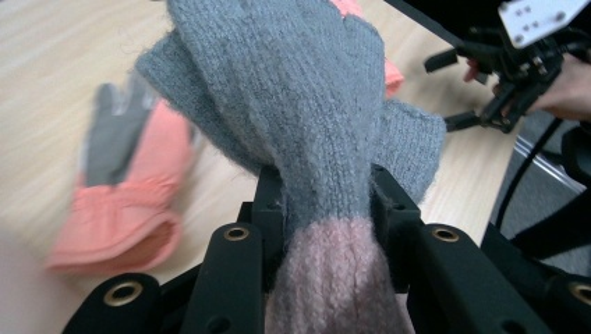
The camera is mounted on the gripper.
* **the spot at pixel (x=167, y=208) depth (from camera):** 10 inches
* **dist the spot at pixel (x=197, y=49) to the spot at pixel (x=314, y=269):** 3 inches
* **distance from camera to the spot at pixel (x=22, y=78):** 12 inches
* **greater camera distance (the spot at pixel (x=278, y=258), the spot at pixel (x=113, y=20)):** the spot at pixel (x=113, y=20)
